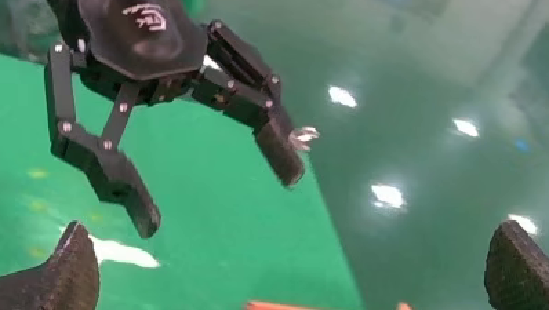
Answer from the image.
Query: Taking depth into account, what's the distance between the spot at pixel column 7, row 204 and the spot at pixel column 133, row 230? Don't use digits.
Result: Fifteen centimetres
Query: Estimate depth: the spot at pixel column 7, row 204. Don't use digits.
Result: Sixty-eight centimetres
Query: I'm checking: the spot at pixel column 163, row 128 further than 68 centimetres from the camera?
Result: Yes
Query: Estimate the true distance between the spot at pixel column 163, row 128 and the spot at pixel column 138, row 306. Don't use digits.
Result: Thirty-four centimetres
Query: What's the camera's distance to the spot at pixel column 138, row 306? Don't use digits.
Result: Sixty-three centimetres
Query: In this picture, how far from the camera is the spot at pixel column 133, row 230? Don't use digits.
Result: Seventy-two centimetres
